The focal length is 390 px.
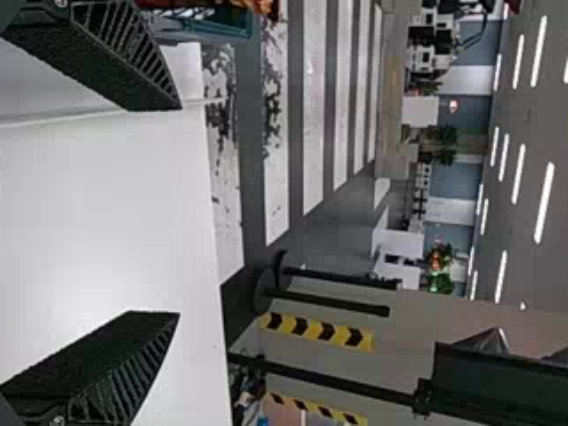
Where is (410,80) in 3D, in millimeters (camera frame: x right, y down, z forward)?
(3126, -3260, 9193)

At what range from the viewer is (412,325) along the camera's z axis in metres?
2.617

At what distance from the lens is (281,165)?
2.827 metres

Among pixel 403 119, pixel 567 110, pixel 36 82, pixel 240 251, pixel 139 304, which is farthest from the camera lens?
pixel 403 119

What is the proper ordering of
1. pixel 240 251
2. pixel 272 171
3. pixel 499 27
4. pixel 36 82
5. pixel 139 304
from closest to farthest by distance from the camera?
1. pixel 36 82
2. pixel 139 304
3. pixel 240 251
4. pixel 272 171
5. pixel 499 27

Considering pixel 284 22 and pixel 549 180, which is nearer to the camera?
pixel 284 22

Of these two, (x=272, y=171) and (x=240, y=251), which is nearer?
(x=240, y=251)

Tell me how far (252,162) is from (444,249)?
947.4 cm

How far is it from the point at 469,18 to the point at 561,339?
1339.5 centimetres

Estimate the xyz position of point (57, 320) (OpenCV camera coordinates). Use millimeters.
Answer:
(-237, 113, 426)

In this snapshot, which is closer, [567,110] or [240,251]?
[240,251]

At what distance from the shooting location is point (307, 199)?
3437 millimetres

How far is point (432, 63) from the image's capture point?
8.134 m

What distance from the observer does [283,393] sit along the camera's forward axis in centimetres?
282.4

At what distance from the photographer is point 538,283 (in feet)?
17.603

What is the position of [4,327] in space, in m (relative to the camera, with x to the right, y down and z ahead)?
(-0.257, 0.106, 0.378)

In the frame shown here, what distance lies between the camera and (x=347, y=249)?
5.168 metres

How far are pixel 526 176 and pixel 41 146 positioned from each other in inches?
323.04

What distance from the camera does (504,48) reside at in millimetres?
11442

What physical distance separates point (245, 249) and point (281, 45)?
137.8 centimetres

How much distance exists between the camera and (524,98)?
788.0 cm

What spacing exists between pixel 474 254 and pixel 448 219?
2318 mm

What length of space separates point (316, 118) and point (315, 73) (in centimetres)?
38.4
